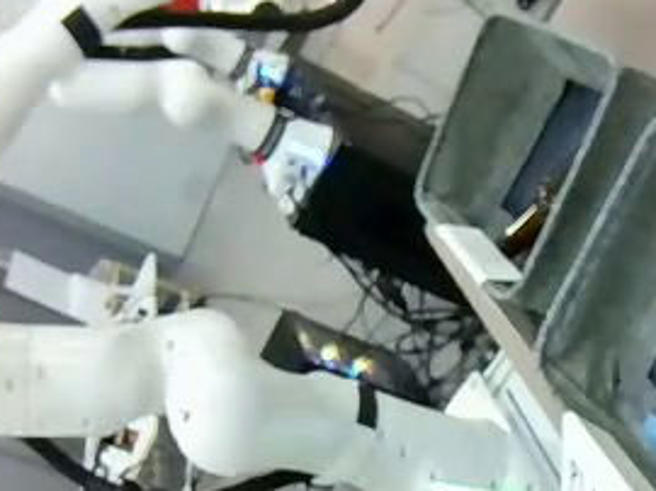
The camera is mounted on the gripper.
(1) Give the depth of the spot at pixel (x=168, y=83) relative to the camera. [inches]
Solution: 71.8
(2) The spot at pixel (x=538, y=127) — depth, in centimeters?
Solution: 92.2
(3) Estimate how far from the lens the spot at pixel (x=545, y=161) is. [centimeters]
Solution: 89.4
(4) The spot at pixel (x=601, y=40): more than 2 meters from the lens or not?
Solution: no
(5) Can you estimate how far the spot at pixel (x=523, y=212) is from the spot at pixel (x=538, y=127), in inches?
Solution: 3.9
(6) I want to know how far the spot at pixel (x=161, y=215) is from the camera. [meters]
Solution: 5.567
